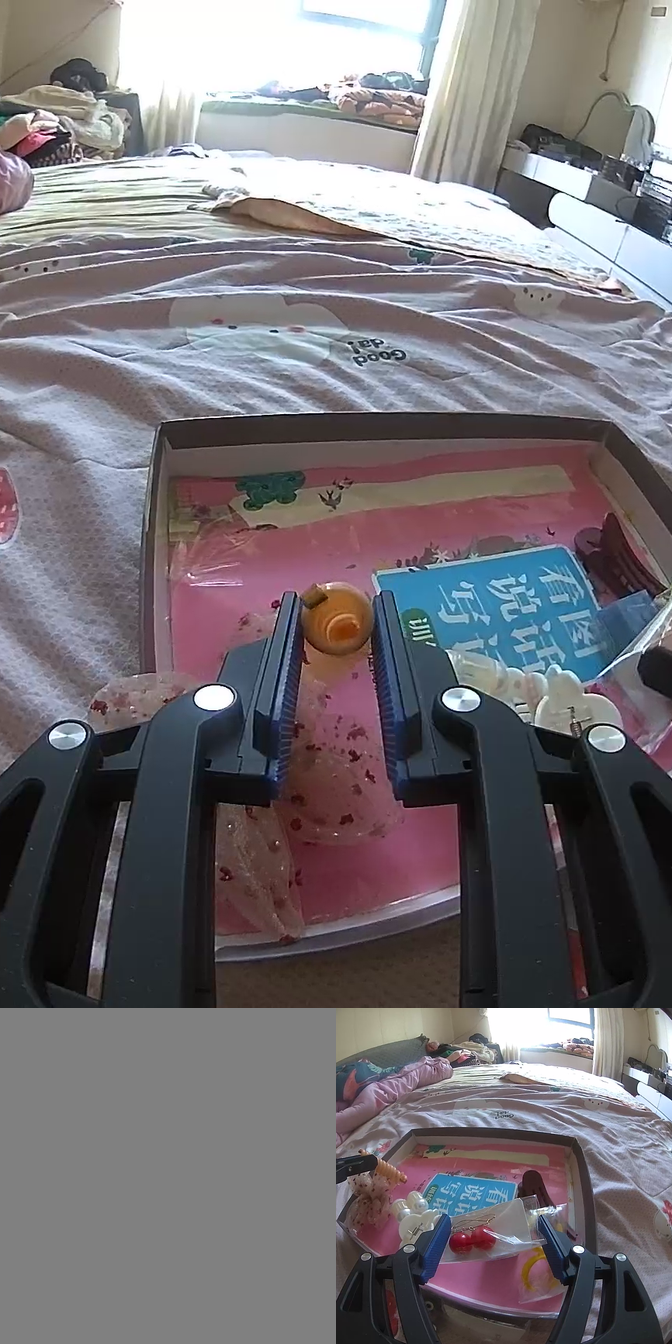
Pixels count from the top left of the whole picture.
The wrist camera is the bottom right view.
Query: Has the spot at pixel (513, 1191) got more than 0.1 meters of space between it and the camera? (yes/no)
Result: yes
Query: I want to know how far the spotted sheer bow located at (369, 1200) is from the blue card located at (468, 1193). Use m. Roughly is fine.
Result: 0.14
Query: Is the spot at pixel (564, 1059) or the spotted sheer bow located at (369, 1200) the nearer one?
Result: spotted sheer bow located at (369, 1200)
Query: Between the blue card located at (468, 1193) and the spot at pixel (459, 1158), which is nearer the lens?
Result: blue card located at (468, 1193)
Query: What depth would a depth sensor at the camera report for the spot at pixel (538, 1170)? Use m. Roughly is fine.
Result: 0.22
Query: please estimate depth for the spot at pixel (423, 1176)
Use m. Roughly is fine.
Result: 0.22
